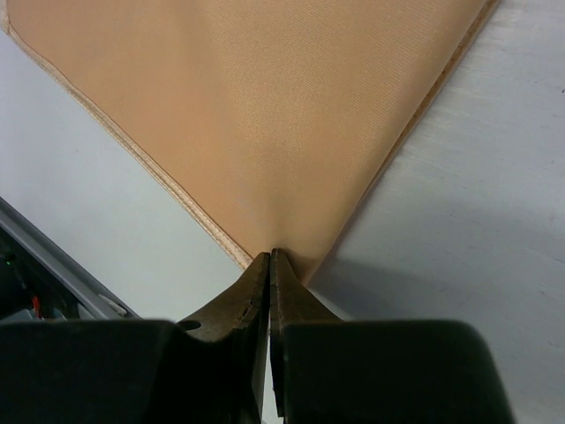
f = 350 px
I'm wondering how far the spot at (356, 53) is from the spot at (239, 271). In mm, please. Just the number.
108
Depth of the spot at (356, 53) from the viewer (mm)? Just the number.
100
Need depth of the spot at (386, 369) from the camera. In mm, please. Just the number.
31
Measure how far the spot at (222, 80) and the spot at (433, 294) are from each other. In mm, please. Just the number.
107
Report the depth value at the spot at (239, 271). In mm, please. Just the number.
167
Along the viewing direction, how far away is the spot at (391, 346) (mm)? Just the number.
32
